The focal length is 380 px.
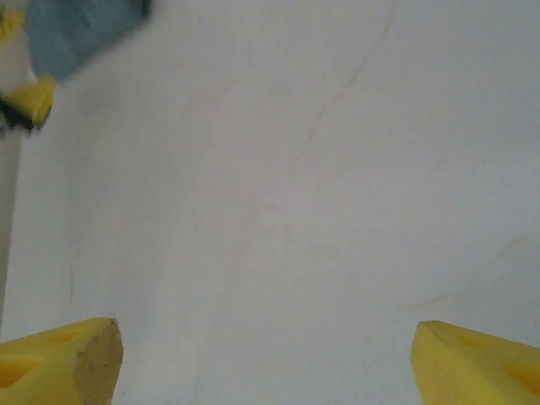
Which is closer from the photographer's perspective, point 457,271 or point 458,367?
point 458,367

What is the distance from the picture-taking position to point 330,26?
0.324 m

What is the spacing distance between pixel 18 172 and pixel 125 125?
29.6cm

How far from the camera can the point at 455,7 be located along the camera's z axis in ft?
0.884

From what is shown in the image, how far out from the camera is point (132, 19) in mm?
466

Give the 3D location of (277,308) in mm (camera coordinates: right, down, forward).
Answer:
(6, 88, 316)

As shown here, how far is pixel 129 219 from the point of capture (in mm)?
442

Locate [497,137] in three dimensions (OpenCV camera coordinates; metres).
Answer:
(0.145, -0.042, 0.245)

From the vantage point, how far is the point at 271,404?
0.308 m

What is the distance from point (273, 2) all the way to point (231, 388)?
35.8 centimetres

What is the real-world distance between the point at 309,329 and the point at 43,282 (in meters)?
0.428

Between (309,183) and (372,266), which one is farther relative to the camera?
(309,183)

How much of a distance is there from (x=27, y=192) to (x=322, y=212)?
52.1cm

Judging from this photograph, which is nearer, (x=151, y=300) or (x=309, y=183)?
(x=309, y=183)

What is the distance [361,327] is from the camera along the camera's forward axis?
0.905 ft

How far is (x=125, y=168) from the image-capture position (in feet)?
1.506

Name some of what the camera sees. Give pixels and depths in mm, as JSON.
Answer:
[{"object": "t-shirt", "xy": [84, 13], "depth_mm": 491}]

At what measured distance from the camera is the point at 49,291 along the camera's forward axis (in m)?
0.522
